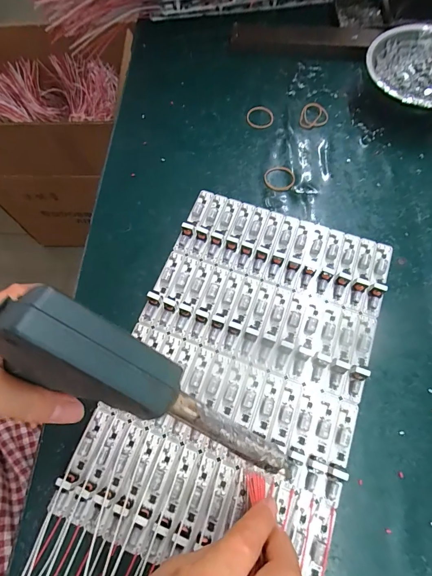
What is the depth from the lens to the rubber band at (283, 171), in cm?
33.7
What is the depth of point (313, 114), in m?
0.365
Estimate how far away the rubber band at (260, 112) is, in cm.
36.9
